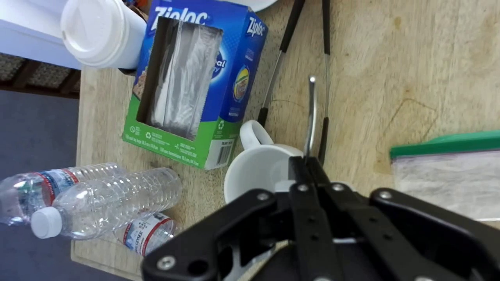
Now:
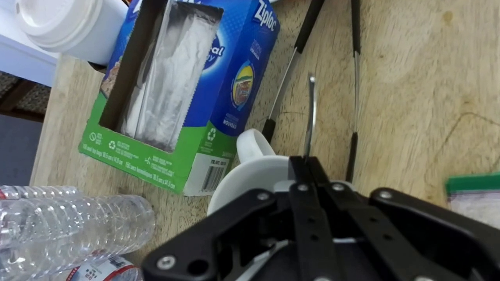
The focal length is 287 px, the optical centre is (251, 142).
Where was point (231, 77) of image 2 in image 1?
[232, 81]
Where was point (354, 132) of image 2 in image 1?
[327, 116]
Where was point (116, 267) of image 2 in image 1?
[159, 220]
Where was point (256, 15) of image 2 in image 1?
[248, 30]
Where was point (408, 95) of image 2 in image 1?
[366, 85]
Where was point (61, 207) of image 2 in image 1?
[122, 182]
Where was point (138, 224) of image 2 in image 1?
[170, 188]
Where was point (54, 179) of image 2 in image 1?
[97, 157]
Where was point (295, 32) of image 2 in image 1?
[280, 33]
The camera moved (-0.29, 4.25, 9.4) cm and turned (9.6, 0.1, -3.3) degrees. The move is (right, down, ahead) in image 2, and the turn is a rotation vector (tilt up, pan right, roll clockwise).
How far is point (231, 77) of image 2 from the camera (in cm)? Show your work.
Same point in image 1: (232, 81)
Lens distortion: small
Without the rotation = (232, 81) rotated by (-9.6, -0.1, 3.3) degrees = (234, 129)
Disparity in y = 129 - 77 = 52 px
Pixels from centre = 129 - 142 = -13 px
Depth = (focal length × move down - pixels from centre × move ahead) / disparity = (287 × 4.25 - (-13) × 9.4) / 52 = (1219.75 - (-122.2)) / 52 = 1341.95 / 52 = 25.8 cm
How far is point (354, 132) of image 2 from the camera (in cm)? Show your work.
Same point in image 1: (327, 116)
Lens distortion: small
Without the rotation = (327, 116) rotated by (-9.6, -0.1, 3.3) degrees = (326, 169)
Disparity in y = 169 - 132 = 37 px
Pixels from centre = 169 - 142 = 27 px
Depth = (focal length × move down - pixels from centre × move ahead) / disparity = (287 × 4.25 - 27 × 9.4) / 37 = (1219.75 - 253.8) / 37 = 965.95 / 37 = 26.1 cm
